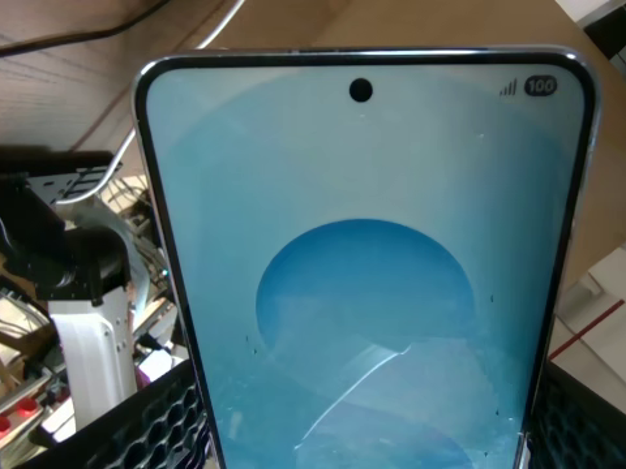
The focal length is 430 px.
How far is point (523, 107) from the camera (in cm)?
6.6
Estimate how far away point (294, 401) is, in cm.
9.3
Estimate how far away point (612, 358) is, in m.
2.79
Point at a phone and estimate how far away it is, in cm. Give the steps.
Location: (365, 173)
Opposite edges: (168, 261), (564, 257)
Span in the image = sqrt((564 - 168)^2 + (261 - 257)^2) = 396 px
True span ≈ 7.3 cm
Distance = focal length * true span / span in the image = 430 * 7.3 / 396 = 7.9 cm
